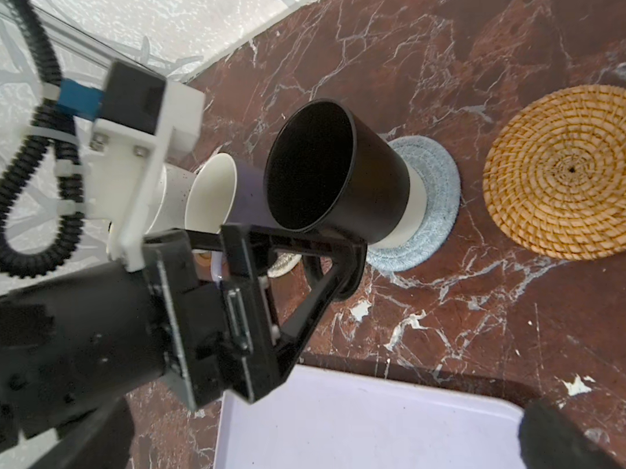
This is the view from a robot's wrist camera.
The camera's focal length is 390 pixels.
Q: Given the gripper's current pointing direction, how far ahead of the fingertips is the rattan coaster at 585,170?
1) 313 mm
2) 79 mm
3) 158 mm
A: 3
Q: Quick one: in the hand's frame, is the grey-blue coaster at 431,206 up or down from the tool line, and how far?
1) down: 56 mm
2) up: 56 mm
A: 1
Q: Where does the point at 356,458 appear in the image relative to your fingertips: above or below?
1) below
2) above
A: 1
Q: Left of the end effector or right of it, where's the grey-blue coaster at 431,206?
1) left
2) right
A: 2
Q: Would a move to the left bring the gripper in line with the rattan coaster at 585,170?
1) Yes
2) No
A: 2
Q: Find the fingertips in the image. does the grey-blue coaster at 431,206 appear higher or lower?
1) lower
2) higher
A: 2
